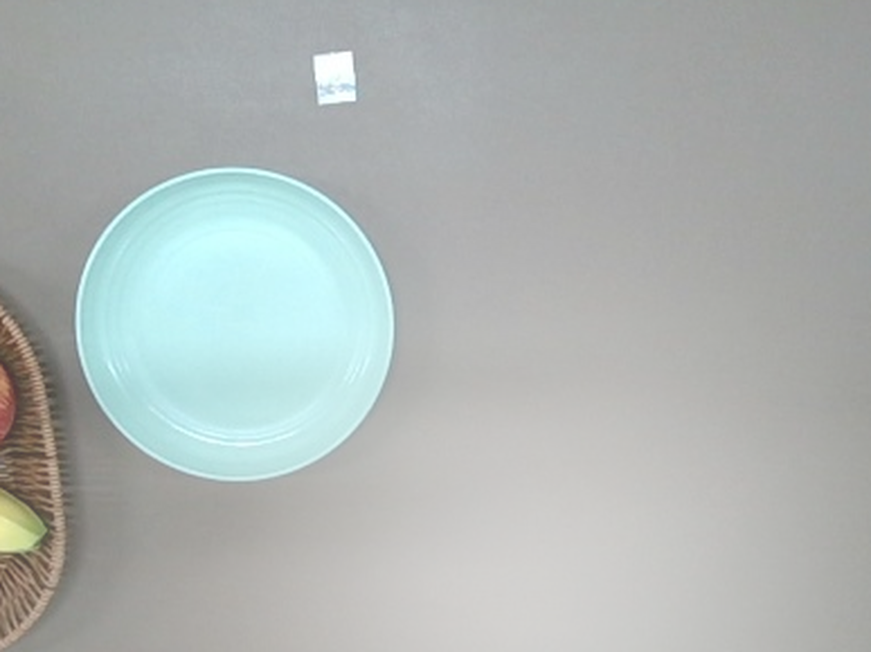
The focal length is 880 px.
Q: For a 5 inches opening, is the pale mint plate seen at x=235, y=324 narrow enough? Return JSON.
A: {"value": false}
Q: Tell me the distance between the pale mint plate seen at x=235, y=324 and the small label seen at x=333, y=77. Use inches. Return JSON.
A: {"value_in": 6.6}
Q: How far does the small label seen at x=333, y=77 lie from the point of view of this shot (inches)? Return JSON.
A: {"value_in": 21.2}
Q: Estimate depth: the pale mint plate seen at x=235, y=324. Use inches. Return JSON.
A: {"value_in": 22.2}
